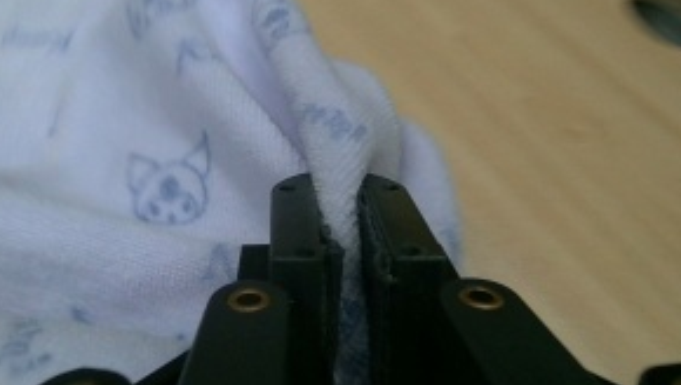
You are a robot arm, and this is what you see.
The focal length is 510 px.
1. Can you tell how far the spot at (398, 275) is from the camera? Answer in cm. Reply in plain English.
The spot at (398, 275) is at a depth of 7.6cm.
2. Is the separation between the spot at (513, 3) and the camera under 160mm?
No
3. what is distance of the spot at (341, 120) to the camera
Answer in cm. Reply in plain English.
The camera is separated from the spot at (341, 120) by 11.5cm.
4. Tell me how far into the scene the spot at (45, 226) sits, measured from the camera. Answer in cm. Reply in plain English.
Seen from the camera, the spot at (45, 226) lies at a depth of 14.1cm.
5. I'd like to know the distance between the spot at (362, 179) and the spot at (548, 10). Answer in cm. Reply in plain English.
A string stretched from the spot at (362, 179) to the spot at (548, 10) would measure 17.3cm.
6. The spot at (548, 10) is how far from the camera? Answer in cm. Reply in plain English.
The spot at (548, 10) appears at a camera distance of 23.7cm.
